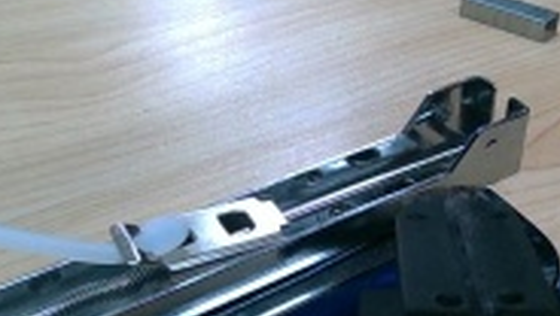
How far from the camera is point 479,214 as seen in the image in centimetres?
9.3

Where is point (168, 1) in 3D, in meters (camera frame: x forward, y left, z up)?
(0.269, 0.041, 0.059)

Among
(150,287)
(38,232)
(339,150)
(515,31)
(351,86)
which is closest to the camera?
(150,287)

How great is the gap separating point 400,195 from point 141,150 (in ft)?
0.331

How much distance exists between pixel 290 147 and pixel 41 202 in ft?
0.205

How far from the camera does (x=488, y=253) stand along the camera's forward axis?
8.4 cm

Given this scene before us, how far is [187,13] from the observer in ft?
0.852

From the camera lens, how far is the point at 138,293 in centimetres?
8.3

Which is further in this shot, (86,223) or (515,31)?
(515,31)

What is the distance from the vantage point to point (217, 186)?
0.549 ft

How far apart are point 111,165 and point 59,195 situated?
1.6 cm

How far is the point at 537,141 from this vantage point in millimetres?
179

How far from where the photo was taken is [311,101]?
0.661 feet

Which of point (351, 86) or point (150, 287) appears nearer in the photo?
point (150, 287)

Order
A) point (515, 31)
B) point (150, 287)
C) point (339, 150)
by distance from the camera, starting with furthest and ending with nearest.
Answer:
point (515, 31) > point (339, 150) > point (150, 287)

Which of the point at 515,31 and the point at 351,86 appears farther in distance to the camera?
the point at 515,31

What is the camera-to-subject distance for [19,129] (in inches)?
7.63

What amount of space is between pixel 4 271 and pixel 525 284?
11.1 centimetres

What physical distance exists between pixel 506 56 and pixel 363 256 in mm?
155

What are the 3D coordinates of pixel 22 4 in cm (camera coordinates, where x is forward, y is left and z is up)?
(26.8, 9.3, 5.6)

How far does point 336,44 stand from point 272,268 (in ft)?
0.513

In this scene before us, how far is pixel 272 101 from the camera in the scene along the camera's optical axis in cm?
20.2

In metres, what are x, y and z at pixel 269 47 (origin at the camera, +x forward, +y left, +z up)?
(0.234, 0.003, 0.037)
